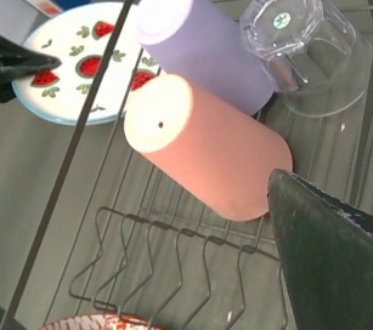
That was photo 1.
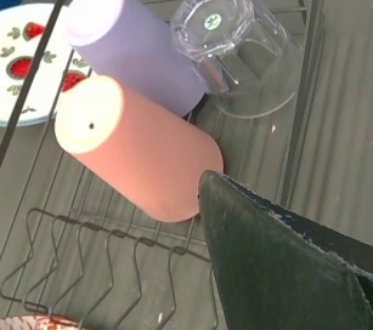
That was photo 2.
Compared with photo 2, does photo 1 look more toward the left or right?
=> left
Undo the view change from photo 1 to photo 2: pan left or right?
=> left
